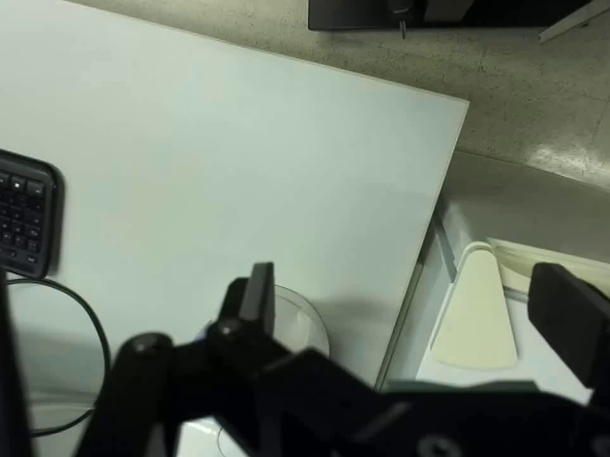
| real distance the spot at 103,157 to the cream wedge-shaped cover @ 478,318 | 48.7 cm |
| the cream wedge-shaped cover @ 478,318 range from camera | 39.3 cm |
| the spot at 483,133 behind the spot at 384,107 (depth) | 63.4 cm |
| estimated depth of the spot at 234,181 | 57.3 cm |
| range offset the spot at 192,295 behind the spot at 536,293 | 47.1 cm |
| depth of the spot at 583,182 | 112.5 cm |
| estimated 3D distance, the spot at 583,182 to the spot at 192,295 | 99.0 cm |
